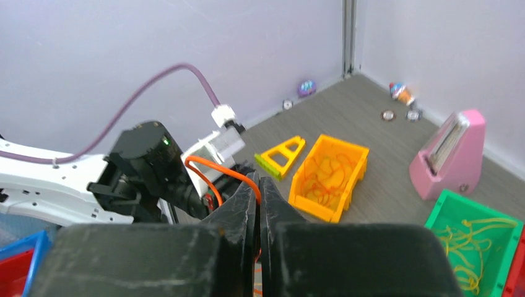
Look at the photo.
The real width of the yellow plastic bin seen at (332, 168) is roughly 0.123m.
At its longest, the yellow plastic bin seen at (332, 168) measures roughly 0.184m.
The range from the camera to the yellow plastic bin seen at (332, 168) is 0.669m.
